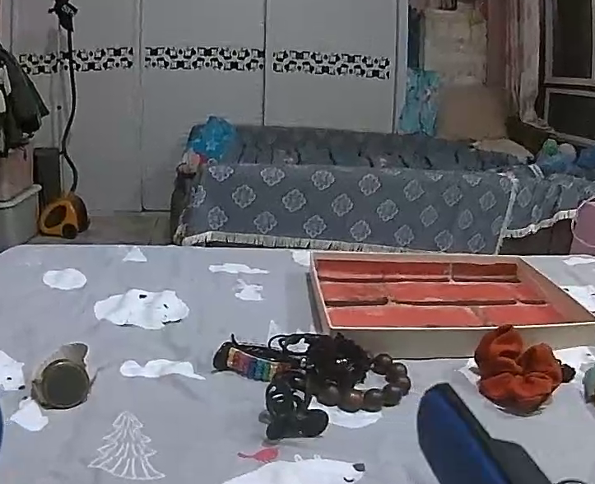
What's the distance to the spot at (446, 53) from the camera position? I'd say 3.836 meters.
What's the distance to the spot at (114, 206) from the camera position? I'd say 3.684 meters.
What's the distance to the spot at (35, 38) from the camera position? I'd say 3.234 meters.
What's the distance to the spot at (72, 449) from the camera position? I'd say 0.324 meters.
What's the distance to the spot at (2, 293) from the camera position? I'd say 0.549 meters.
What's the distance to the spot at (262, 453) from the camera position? I'd say 0.349 meters.
